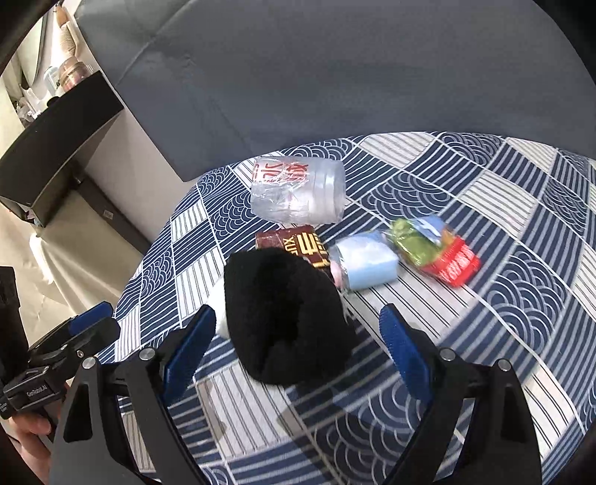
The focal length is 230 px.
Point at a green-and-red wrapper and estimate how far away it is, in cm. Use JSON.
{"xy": [436, 250], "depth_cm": 13.6}
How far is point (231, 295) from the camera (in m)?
0.103
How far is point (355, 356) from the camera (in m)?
0.135
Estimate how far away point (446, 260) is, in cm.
13.0
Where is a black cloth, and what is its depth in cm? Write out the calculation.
Position in the image: (283, 317)
Edges: (229, 339), (338, 292)
Apparent size = √((338 − 229)² + (339 − 292)²) = 119 px
True size ≈ 5.4 cm
Distance = focal length × true size ÷ apparent size = 230 × 5.4 ÷ 119 = 10.4 cm
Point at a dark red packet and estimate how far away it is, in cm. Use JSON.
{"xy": [294, 244], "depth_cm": 18.5}
